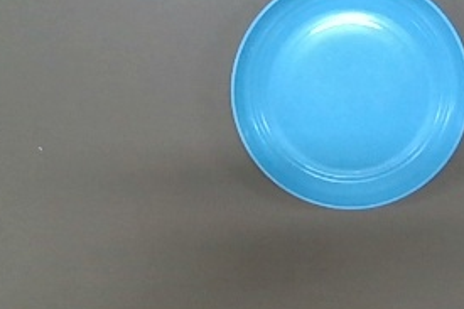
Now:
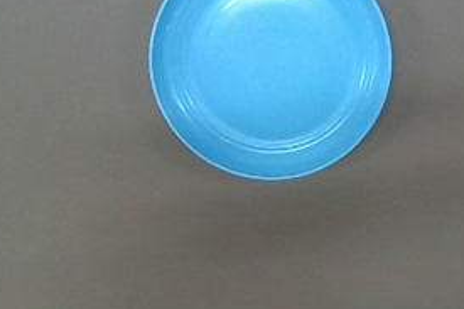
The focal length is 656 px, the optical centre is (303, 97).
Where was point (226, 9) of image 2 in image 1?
[311, 36]
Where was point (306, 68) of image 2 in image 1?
[383, 101]
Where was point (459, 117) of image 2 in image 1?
out of view
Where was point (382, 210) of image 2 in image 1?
[443, 250]
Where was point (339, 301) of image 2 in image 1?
out of view
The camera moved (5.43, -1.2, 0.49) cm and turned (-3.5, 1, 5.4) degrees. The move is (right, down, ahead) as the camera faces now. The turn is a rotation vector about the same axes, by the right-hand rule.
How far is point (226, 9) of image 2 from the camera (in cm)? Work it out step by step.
In image 1: (311, 36)
Lens distortion: small
With the camera's turn undone = (311, 36) rotated by (3.5, -1, -5.4) degrees = (292, -5)
Disparity in x = 292 − 226 = 66 px
Pixels from centre = 292 − 303 = -11 px
Depth = (focal length × move right − pixels from centre × move ahead) ÷ disparity = (656 × 5.43 − (-11) × 0.49) ÷ 66 = (3562.08 − (-5.39)) ÷ 66 = 3567.47 ÷ 66 = 54.1 cm
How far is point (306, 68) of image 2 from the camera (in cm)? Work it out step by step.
In image 1: (383, 101)
Lens distortion: small
With the camera's turn undone = (383, 101) rotated by (3.5, -1, -5.4) degrees = (370, 54)
Disparity in x = 370 − 306 = 64 px
Pixels from centre = 370 − 303 = 67 px
Depth = (focal length × move right − pixels from centre × move ahead) ÷ disparity = (656 × 5.43 − 67 × 0.49) ÷ 64 = (3562.08 − 32.83) ÷ 64 = 3529.25 ÷ 64 = 55.1 cm
